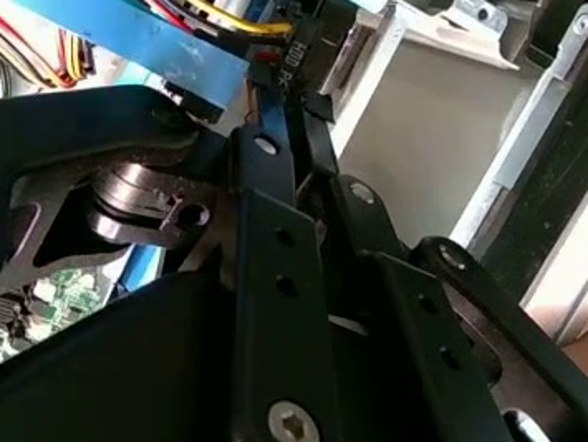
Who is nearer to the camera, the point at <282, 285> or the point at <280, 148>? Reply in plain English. The point at <282, 285> is closer.
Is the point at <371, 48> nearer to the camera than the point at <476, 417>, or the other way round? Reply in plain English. The point at <476, 417> is the nearer one.
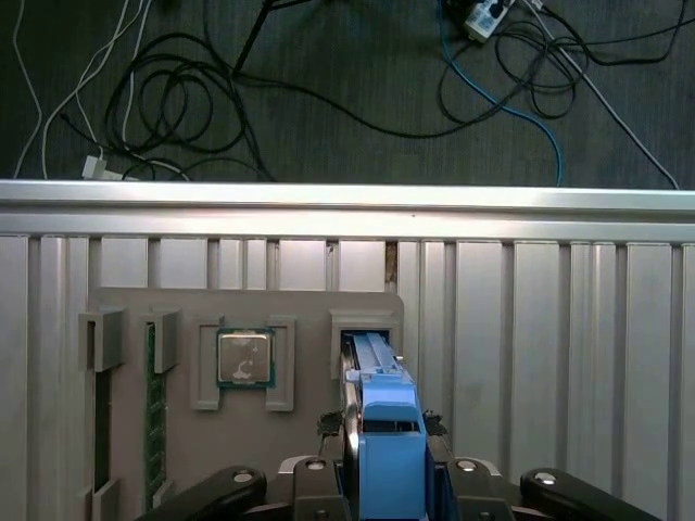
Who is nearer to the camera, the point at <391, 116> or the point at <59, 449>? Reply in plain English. The point at <59, 449> is closer.
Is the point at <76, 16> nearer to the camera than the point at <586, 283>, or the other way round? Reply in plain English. The point at <586, 283> is the nearer one.
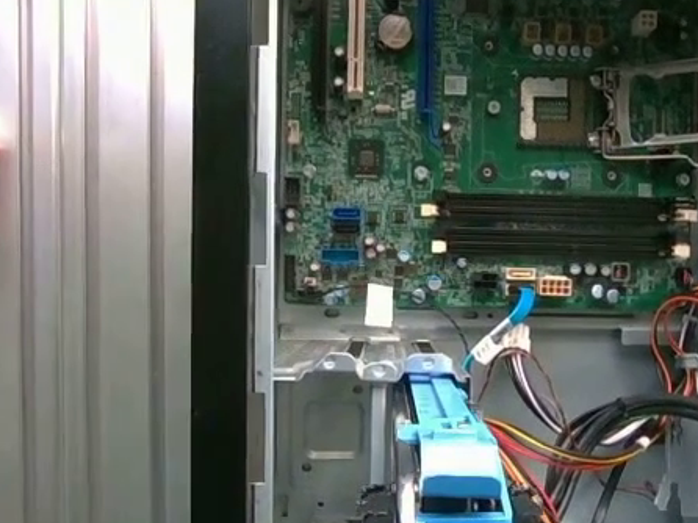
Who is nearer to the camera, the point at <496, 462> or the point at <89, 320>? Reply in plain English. The point at <496, 462> is closer.
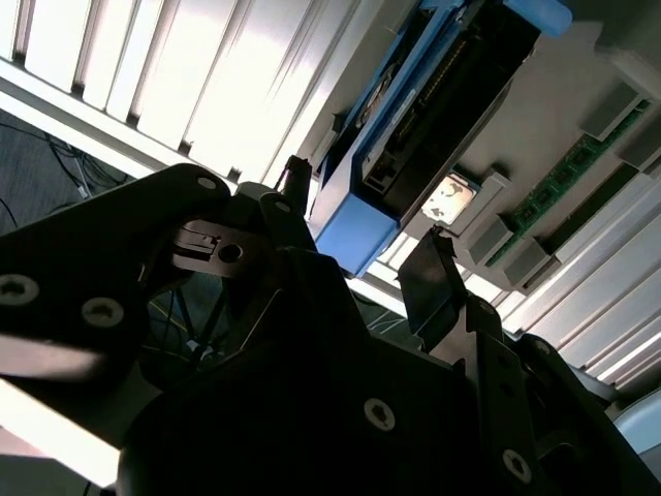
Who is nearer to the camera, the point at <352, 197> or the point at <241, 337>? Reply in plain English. The point at <241, 337> is closer.
